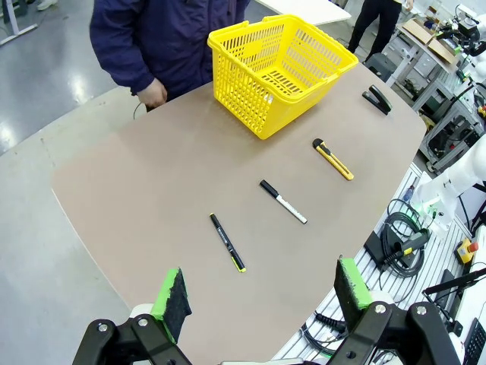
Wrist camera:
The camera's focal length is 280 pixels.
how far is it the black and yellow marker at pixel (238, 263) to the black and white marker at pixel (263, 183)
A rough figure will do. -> Measured point to point, the black and yellow marker at pixel (238, 263) and the black and white marker at pixel (263, 183) are 19 centimeters apart.
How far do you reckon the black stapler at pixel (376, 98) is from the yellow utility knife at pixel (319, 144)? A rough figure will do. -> The distance of the black stapler at pixel (376, 98) from the yellow utility knife at pixel (319, 144) is about 40 centimeters.
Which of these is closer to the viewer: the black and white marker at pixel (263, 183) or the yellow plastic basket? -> Weighing the black and white marker at pixel (263, 183) against the yellow plastic basket for camera distance, the nearer is the black and white marker.
